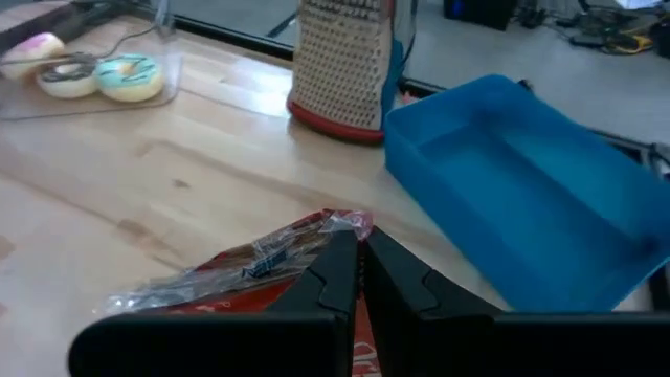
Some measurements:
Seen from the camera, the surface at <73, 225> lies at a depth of 0.348 m.
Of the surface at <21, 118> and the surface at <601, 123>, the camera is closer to the surface at <21, 118>.
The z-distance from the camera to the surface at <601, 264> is 0.338 m.
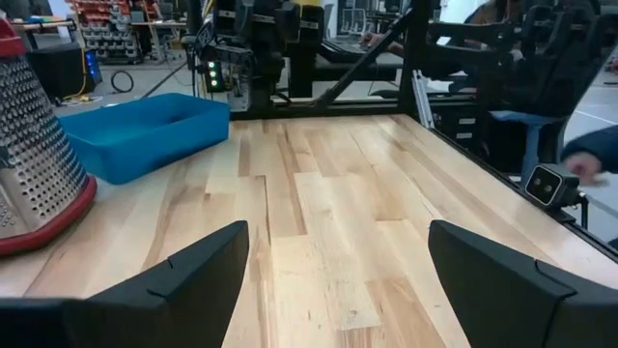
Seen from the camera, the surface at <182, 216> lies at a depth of 0.395 m.
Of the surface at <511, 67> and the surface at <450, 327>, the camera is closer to the surface at <450, 327>.
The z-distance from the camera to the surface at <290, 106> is 0.742 m.
